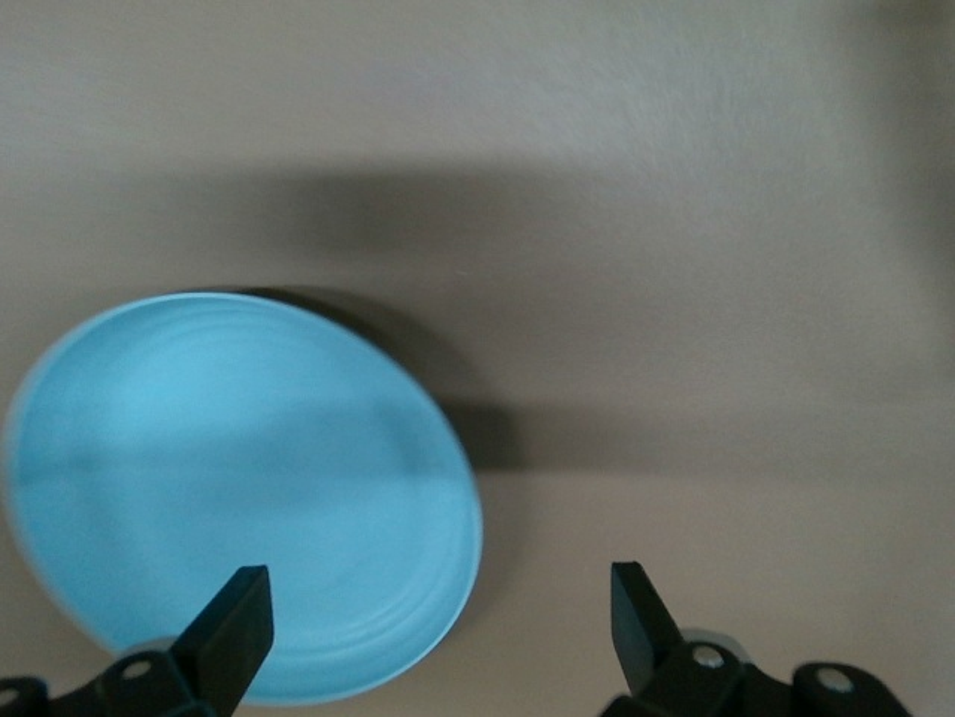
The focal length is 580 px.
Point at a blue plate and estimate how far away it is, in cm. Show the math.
Location: (197, 436)
Edge pixels: (14, 409), (475, 577)
Size in the image = √((475 - 14)² + (577 - 409)²) = 491 px
Actual size ≈ 20.8 cm
Depth = focal length × actual size / size in the image = 580 × 20.8 / 491 = 24.6 cm
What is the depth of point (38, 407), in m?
0.241
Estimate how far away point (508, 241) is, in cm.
22.0
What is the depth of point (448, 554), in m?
0.263
